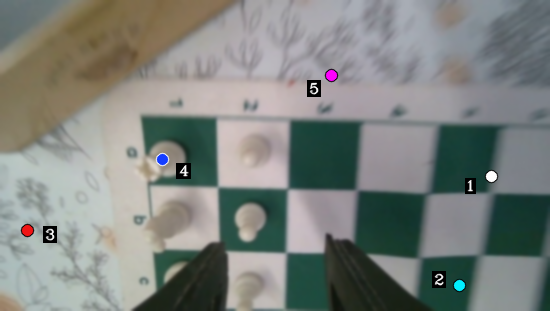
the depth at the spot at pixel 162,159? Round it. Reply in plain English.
The photo places the spot at pixel 162,159 at a depth of 12 centimetres.

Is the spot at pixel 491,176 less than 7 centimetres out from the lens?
No.

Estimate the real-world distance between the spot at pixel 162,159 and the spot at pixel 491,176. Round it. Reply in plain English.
The distance of the spot at pixel 162,159 from the spot at pixel 491,176 is about 17 centimetres.

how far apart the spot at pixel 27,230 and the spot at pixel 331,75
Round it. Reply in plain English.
The vector from the spot at pixel 27,230 to the spot at pixel 331,75 has a length of 19 centimetres.

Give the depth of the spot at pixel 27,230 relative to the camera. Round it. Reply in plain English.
The camera's distance to the spot at pixel 27,230 comes out to 15 centimetres.

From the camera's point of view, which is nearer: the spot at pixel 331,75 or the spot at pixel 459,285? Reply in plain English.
From the camera's viewpoint, the closer of the spot at pixel 331,75 and the spot at pixel 459,285 is the spot at pixel 331,75.

